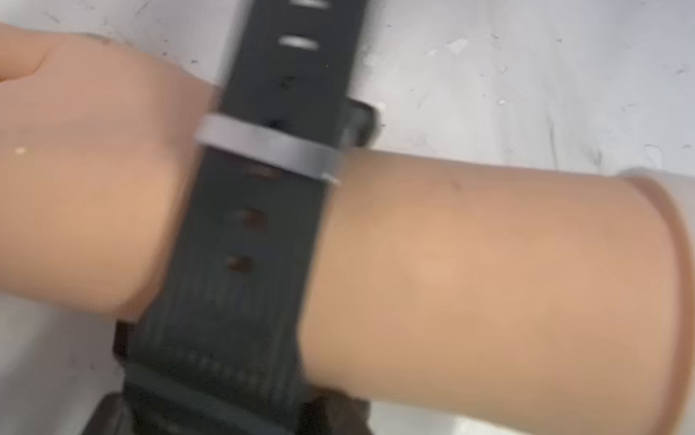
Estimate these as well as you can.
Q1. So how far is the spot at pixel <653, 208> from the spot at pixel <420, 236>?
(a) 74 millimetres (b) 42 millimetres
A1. (b) 42 millimetres

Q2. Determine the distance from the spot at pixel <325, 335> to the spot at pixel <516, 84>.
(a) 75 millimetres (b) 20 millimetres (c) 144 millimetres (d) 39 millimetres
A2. (c) 144 millimetres

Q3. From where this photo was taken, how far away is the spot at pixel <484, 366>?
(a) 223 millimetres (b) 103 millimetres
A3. (b) 103 millimetres

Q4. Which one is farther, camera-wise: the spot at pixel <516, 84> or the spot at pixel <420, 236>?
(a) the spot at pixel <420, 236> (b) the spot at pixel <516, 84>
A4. (b) the spot at pixel <516, 84>

